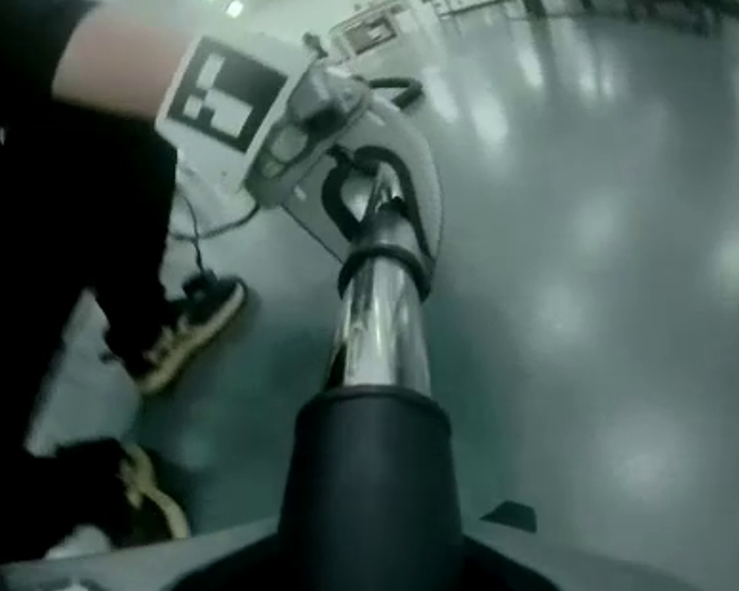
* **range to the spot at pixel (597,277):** 29.1 centimetres.
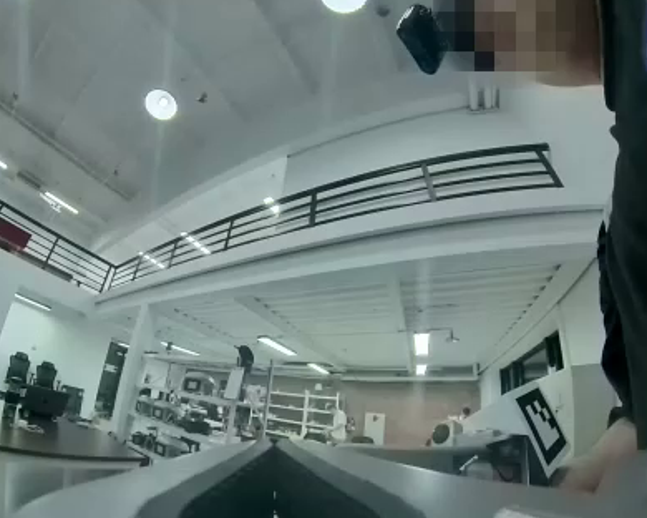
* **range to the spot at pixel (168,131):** 386.0 centimetres.
